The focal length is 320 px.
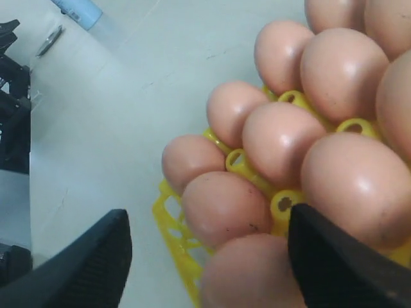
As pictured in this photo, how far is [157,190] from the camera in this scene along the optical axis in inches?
12.27

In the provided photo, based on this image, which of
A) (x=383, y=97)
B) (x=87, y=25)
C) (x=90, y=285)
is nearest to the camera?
(x=90, y=285)

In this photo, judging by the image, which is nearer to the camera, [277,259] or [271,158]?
[277,259]

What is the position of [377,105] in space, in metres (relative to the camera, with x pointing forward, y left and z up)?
(0.141, -0.076, 0.016)

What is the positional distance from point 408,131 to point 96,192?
347 millimetres

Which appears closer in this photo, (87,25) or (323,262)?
(323,262)

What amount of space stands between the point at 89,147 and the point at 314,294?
45.9 centimetres

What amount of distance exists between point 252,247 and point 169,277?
14.5cm

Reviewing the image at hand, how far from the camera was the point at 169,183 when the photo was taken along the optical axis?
20.8 cm

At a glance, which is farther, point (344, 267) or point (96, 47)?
point (96, 47)

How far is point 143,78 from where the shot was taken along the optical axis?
19.61 inches

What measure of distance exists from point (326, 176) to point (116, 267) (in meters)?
0.09

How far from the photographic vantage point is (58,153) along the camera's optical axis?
0.56 meters

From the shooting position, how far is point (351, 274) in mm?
72

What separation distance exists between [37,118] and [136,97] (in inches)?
18.68

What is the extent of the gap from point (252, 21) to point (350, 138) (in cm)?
28.0

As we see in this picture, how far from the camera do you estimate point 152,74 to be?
486 millimetres

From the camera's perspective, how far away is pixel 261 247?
0.12 meters

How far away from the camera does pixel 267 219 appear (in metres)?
0.16

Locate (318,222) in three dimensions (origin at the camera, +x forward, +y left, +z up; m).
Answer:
(0.096, -0.034, -0.024)

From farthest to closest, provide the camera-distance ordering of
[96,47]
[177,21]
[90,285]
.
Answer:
[96,47] → [177,21] → [90,285]

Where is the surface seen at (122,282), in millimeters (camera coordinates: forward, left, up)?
(86, 22, -38)

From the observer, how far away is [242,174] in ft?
0.58
